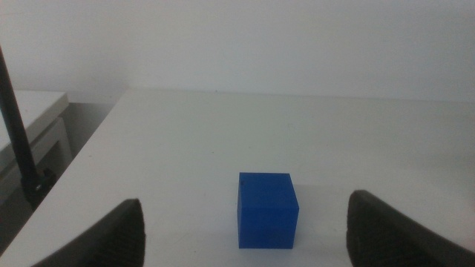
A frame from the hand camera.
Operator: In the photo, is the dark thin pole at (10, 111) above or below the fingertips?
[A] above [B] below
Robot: [A]
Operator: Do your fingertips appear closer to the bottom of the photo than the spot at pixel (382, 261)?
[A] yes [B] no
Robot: [B]
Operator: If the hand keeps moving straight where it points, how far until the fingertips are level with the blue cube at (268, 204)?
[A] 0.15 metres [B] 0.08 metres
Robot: [A]
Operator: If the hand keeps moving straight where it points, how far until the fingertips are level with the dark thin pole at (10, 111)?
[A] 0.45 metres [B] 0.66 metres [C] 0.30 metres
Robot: [C]
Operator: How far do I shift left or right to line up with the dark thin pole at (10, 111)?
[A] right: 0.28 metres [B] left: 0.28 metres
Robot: [B]
